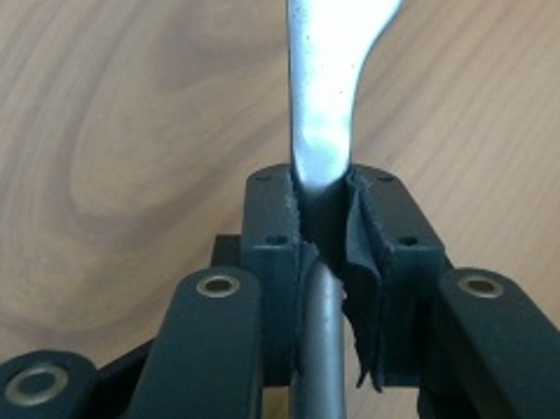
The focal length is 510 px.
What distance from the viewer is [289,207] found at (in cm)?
8.9

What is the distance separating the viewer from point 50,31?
0.131 metres

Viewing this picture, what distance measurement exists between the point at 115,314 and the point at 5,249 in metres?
0.031

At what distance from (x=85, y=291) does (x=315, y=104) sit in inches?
2.96

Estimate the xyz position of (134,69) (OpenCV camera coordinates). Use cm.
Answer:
(-3.8, -3.7, 13.4)

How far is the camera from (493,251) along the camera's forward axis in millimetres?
150

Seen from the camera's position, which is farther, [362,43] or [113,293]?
[113,293]

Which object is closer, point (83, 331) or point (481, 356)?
point (481, 356)

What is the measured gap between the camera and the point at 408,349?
3.09 inches

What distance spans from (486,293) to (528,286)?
9.1cm

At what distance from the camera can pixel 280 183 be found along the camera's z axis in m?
0.097

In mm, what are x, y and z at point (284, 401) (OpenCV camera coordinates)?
(1, 48, 125)

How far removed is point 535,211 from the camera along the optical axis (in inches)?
6.07

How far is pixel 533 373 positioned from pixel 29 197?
11.6cm

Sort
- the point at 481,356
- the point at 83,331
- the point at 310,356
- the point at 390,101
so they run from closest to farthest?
the point at 481,356 → the point at 310,356 → the point at 83,331 → the point at 390,101

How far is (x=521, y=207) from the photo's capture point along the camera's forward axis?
15.3 centimetres

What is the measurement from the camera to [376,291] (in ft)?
0.256
